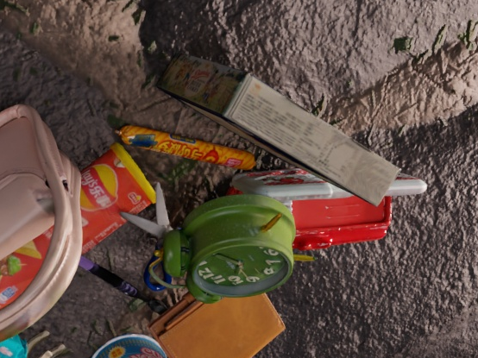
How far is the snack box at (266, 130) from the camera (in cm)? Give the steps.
Opposite edges: (171, 63), (390, 187)
Physical size ≈ 23.9 cm
Size in the image = √((390 - 171)² + (187 - 63)²) = 252 px
Focal length ≈ 790 px
Depth = focal length · physical size / size in the image = 790 · 23.9 / 252 = 74.9 cm
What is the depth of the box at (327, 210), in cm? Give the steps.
Opposite edges: (229, 184), (423, 192)
Physical size ≈ 20.9 cm
Size in the image = √((423 - 229)² + (192 - 184)²) = 194 px
Depth = focal length · physical size / size in the image = 790 · 20.9 / 194 = 85.1 cm
